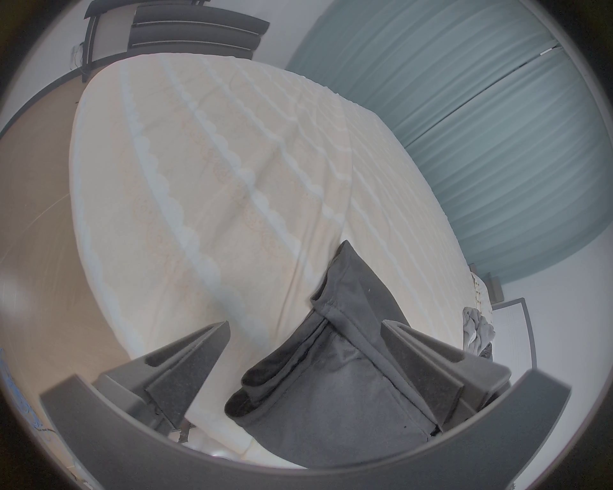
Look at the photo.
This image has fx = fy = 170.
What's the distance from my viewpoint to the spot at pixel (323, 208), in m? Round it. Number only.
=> 0.20
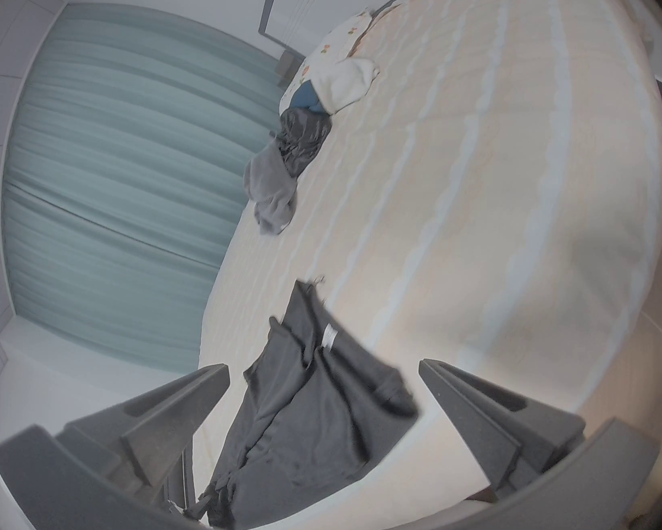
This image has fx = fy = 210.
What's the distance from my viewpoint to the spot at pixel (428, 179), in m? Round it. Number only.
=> 0.17
